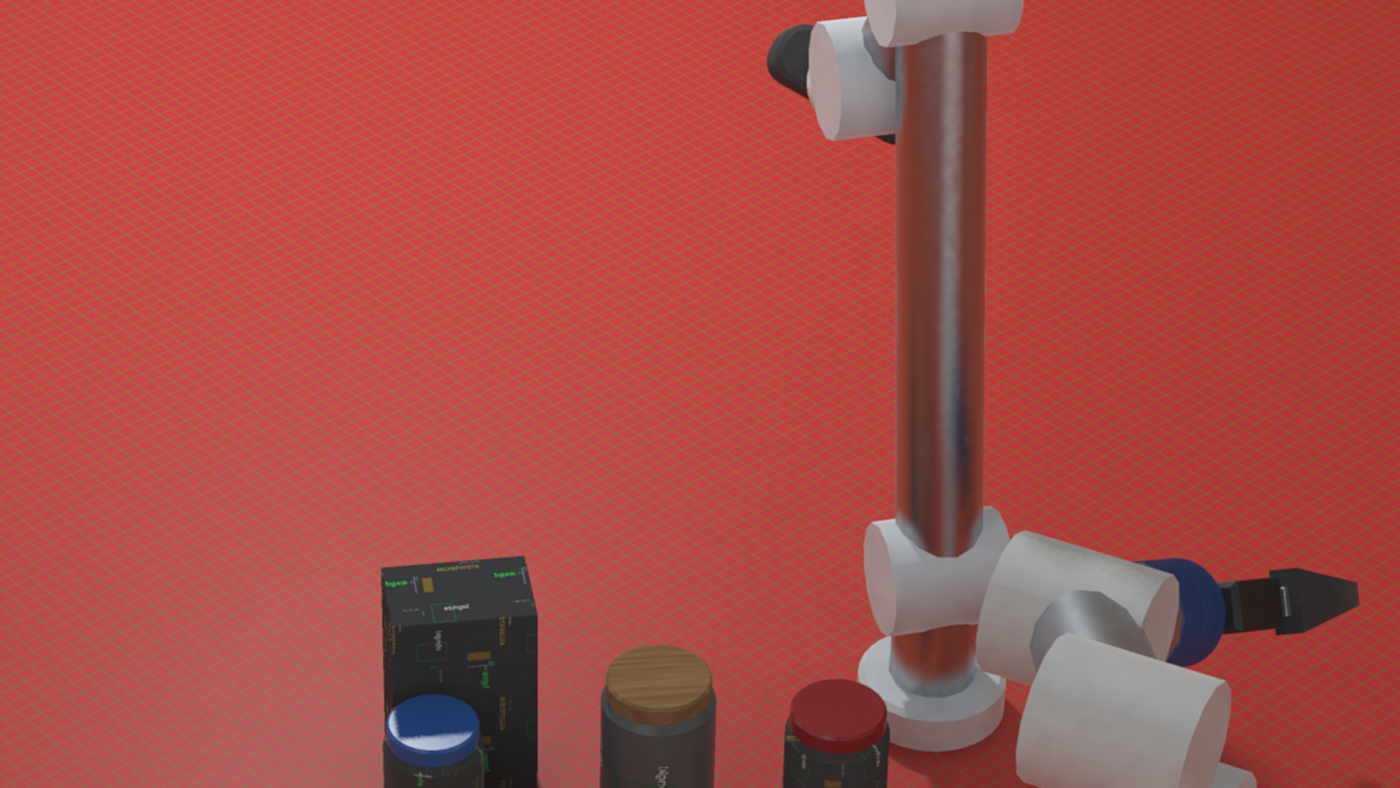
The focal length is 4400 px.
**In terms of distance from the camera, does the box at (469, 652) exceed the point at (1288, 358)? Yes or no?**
No

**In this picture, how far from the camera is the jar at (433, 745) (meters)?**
2.96 m

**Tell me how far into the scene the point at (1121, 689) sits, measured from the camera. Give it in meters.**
2.66 m

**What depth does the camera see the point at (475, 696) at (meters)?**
3.02 m

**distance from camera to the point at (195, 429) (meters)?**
3.43 m

